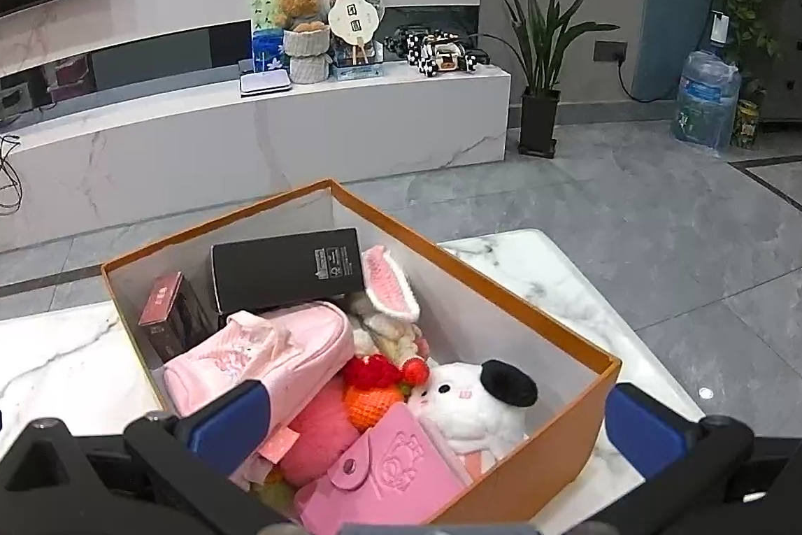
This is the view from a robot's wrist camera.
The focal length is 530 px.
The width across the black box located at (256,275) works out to 4.5 cm.
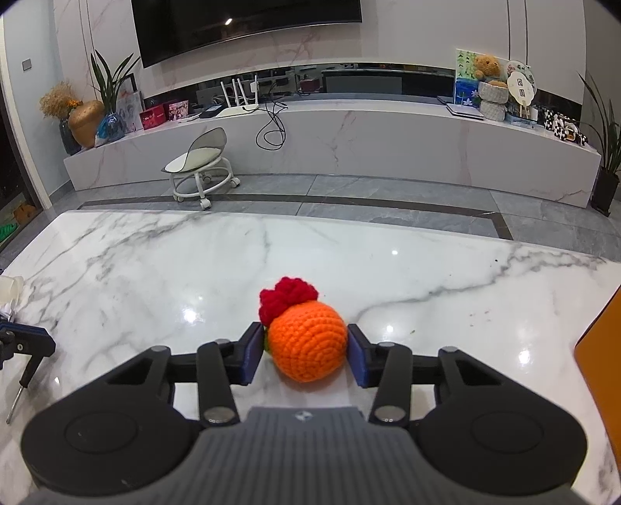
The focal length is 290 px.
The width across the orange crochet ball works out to 3.4 cm.
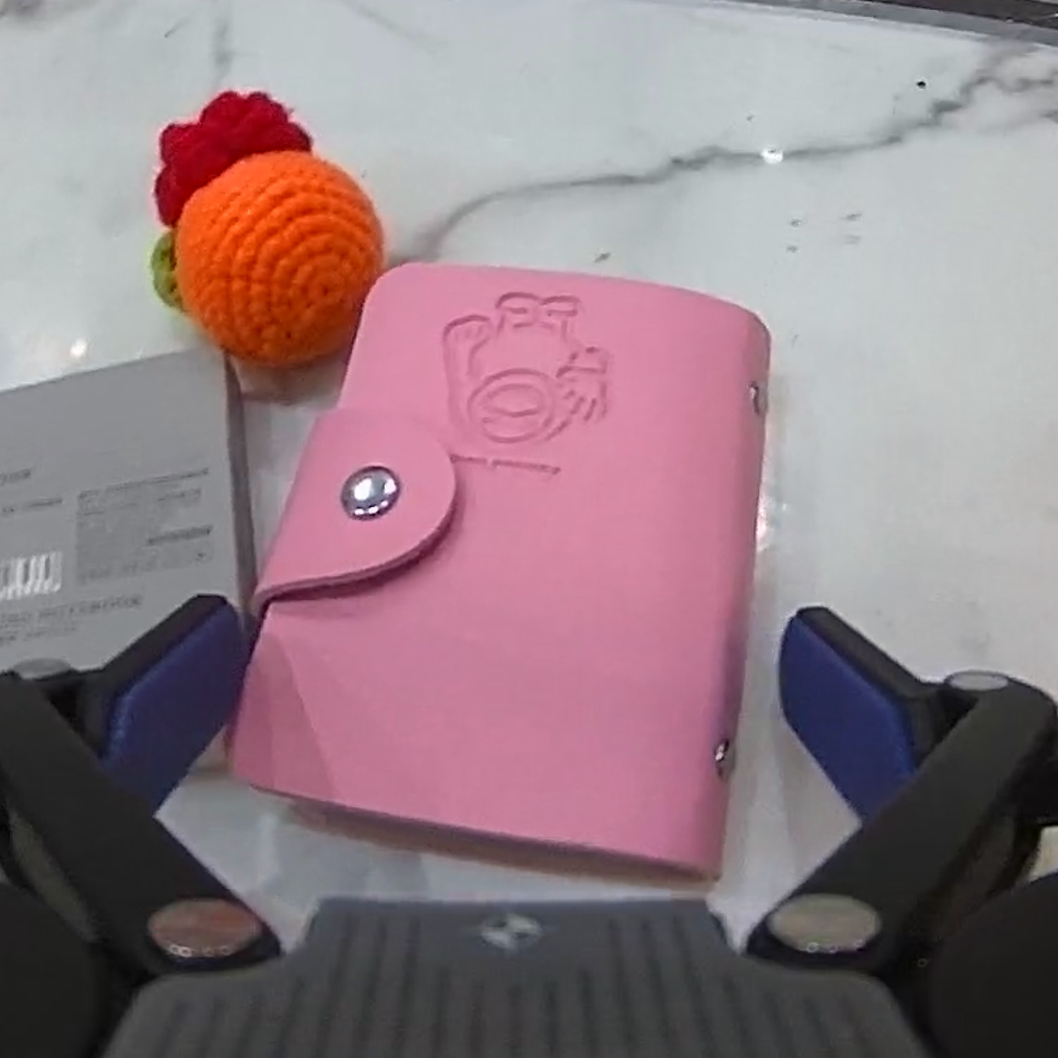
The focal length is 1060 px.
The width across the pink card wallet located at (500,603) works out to 7.5 cm.
